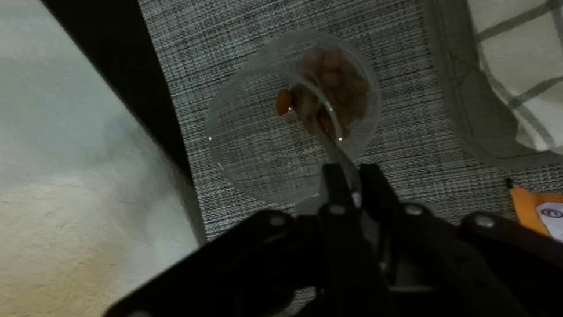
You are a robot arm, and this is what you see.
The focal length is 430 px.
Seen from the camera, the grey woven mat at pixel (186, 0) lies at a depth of 31.7cm.
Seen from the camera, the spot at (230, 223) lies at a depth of 36.8cm.
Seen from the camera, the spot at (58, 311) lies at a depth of 24.7cm.
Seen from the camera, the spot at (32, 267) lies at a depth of 24.9cm.
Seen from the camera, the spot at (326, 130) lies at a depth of 30.0cm.
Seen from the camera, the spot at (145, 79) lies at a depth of 35.9cm.
